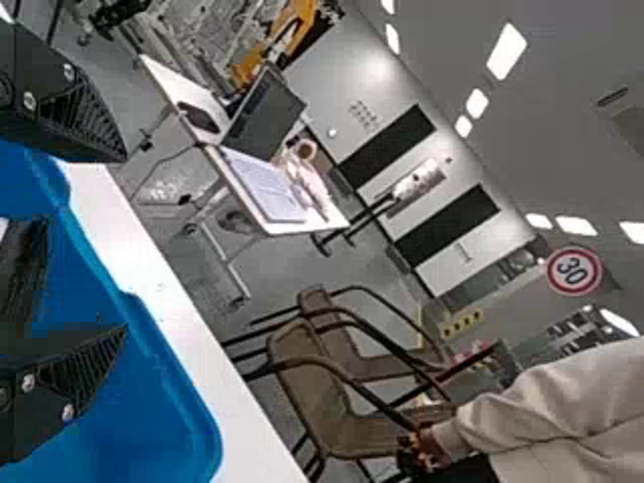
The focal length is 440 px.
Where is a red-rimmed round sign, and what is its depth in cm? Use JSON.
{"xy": [574, 266], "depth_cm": 408.7}
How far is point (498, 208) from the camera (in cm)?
853.0
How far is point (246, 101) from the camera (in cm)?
111.7
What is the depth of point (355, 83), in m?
8.018
